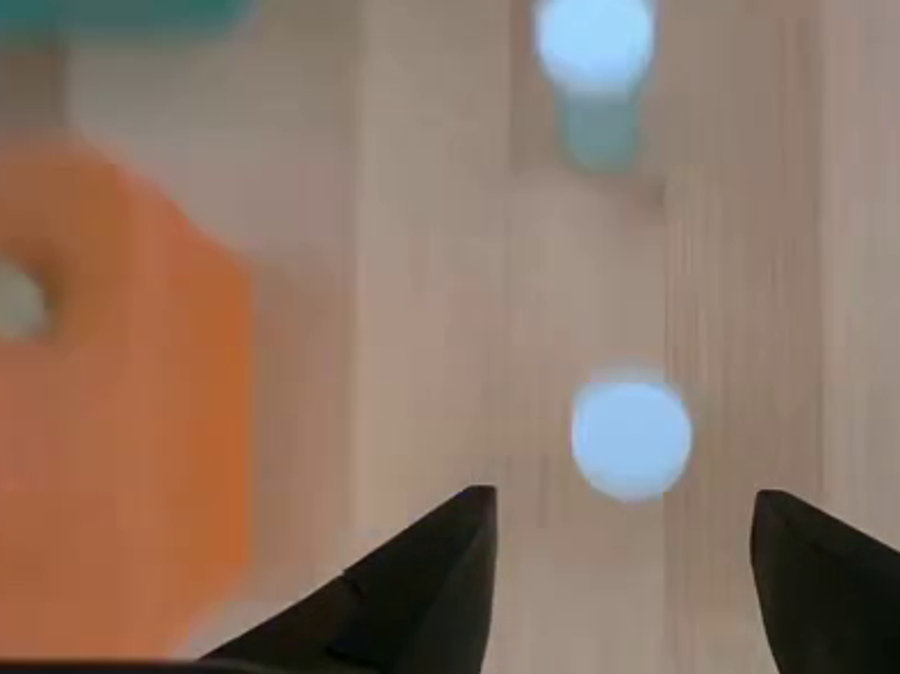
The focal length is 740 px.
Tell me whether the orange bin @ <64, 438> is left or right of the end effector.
left

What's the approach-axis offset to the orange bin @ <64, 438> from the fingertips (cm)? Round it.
about 11 cm

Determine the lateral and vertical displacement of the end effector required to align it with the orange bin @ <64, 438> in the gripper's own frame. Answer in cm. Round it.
16 cm to the left and 3 cm down

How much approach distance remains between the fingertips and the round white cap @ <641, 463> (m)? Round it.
about 0.05 m

